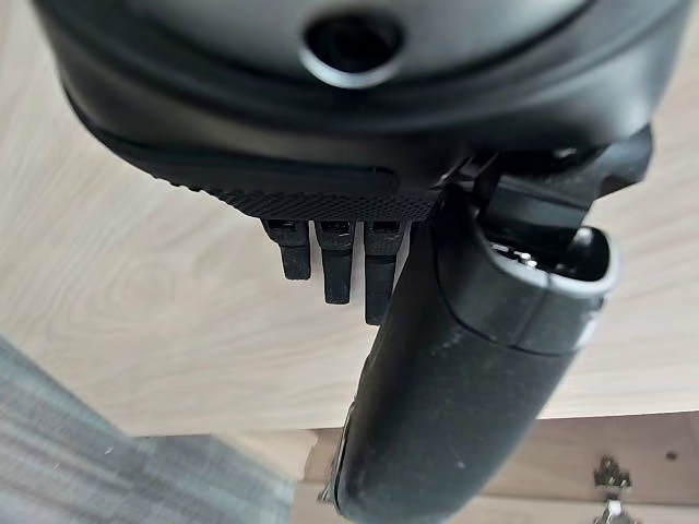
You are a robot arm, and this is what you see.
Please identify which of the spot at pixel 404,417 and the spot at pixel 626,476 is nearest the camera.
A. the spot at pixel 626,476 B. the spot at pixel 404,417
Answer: B
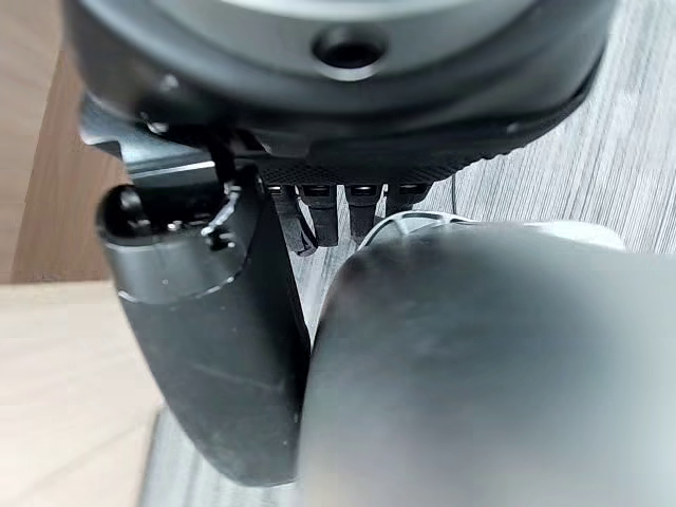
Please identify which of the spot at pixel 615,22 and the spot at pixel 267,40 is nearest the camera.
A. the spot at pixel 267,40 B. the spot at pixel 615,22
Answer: A
